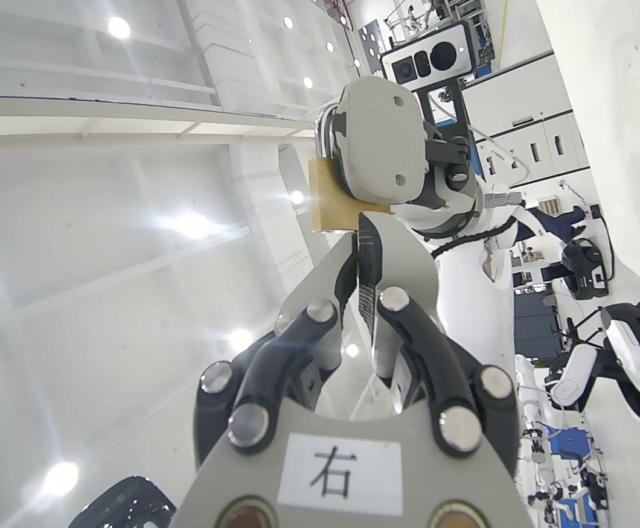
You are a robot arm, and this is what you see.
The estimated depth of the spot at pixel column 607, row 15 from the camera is 0.20 meters.
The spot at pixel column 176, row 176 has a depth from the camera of 3.89 meters.
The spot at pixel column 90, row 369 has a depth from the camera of 3.42 meters.
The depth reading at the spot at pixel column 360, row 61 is 6.24 meters.
